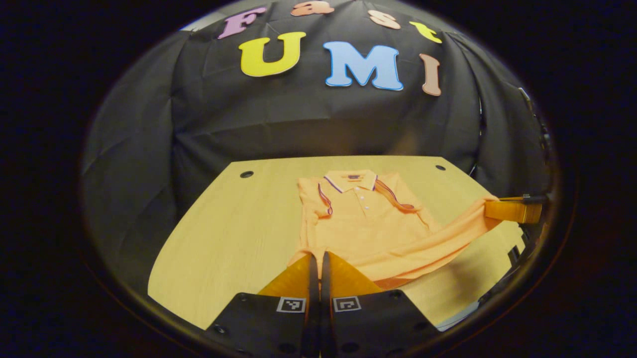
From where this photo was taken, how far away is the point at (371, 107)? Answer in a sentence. The camera is separated from the point at (371, 107) by 0.630 meters.
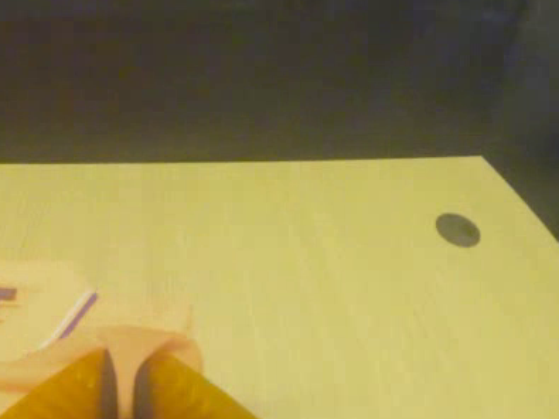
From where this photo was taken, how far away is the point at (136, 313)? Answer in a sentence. The camera is separated from the point at (136, 313) by 0.319 meters.
